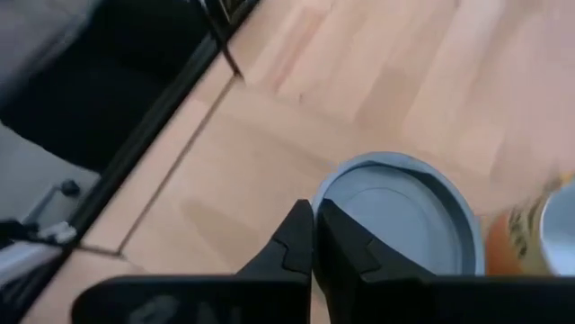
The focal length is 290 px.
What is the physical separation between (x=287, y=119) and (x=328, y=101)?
2.98 inches

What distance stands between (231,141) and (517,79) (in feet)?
1.026

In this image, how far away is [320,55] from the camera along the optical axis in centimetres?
35.1

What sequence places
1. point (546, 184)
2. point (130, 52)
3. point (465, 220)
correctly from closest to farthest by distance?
point (465, 220) < point (546, 184) < point (130, 52)

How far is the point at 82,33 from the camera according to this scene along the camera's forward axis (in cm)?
60.8

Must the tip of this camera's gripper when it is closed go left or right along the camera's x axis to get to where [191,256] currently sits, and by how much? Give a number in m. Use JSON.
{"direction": "left", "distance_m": 0.088}

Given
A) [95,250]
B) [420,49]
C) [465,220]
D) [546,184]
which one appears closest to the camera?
[465,220]

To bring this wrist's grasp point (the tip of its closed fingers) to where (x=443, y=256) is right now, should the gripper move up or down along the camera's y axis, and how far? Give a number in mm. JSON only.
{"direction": "down", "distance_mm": 20}

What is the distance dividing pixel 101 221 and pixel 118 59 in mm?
402

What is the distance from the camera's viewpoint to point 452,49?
1.096ft

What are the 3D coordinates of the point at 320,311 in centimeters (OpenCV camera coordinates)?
(2.6, 11.2, 21.5)

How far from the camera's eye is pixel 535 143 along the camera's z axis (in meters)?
0.286

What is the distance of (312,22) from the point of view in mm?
371

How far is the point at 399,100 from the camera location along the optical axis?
319mm

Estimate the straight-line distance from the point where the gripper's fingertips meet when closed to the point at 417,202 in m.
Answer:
0.044

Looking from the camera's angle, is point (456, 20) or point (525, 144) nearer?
point (525, 144)

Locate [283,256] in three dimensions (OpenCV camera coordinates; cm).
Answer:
(0.0, 2.1, 6.3)

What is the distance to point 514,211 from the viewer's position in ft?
0.524

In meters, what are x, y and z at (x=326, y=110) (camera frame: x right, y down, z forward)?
(0.046, -0.056, 0.324)

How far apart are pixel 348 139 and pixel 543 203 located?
0.146 metres

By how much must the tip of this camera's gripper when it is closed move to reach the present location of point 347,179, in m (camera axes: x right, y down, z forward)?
(0.014, -0.011, 0.007)

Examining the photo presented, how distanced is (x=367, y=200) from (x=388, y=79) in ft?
0.833

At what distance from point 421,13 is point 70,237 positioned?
0.473 metres

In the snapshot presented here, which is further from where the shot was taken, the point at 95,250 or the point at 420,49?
the point at 420,49

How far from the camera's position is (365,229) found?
77 mm

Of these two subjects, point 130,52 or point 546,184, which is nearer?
point 546,184

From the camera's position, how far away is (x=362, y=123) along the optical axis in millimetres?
314
